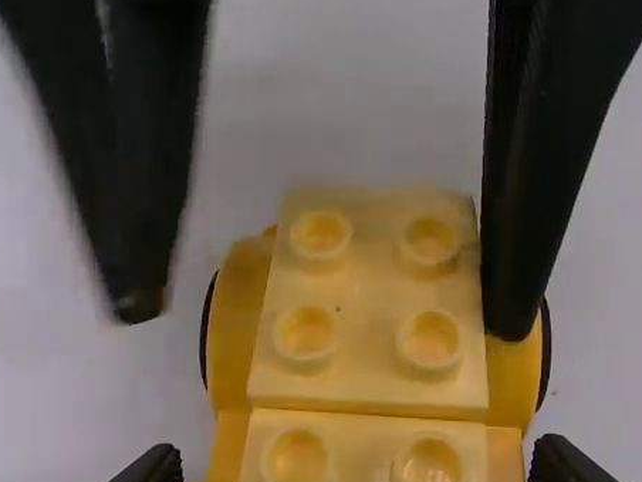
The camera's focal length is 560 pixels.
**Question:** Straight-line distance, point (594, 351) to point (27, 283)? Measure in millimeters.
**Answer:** about 134 millimetres

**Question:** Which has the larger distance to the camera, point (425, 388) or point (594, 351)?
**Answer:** point (594, 351)

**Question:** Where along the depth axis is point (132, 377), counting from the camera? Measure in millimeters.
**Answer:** about 121 millimetres

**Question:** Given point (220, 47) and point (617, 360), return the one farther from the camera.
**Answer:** point (220, 47)

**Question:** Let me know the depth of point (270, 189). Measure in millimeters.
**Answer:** about 152 millimetres

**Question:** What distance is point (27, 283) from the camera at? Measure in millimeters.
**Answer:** about 138 millimetres

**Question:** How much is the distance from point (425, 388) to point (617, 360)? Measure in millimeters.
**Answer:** about 71 millimetres

